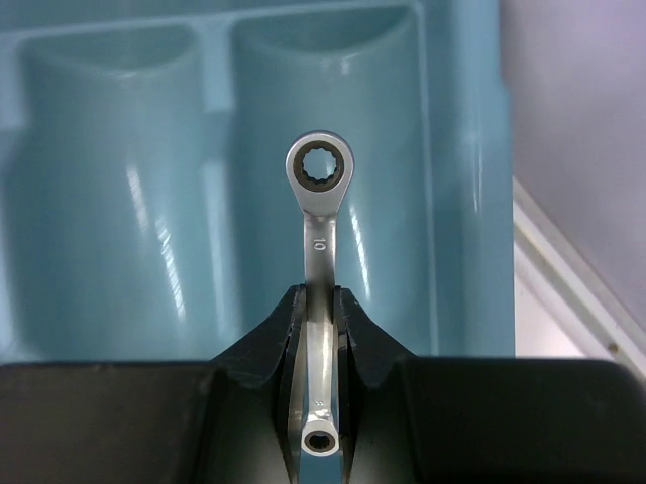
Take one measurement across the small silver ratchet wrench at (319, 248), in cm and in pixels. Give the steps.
Actual size ≈ 10.2 cm
Opposite edges: (319, 131), (319, 456)
Apparent size = 456 - 131 = 325 px
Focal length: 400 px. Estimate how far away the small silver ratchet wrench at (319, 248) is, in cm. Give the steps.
Depth = focal length · actual size / apparent size = 400 · 10.2 / 325 = 12.6 cm
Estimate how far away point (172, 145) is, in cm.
25.9
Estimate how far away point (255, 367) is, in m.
0.07
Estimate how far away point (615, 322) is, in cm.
29.5
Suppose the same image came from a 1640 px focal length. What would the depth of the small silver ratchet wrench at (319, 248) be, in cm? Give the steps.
Depth = focal length · actual size / apparent size = 1640 · 10.2 / 325 = 51.5 cm
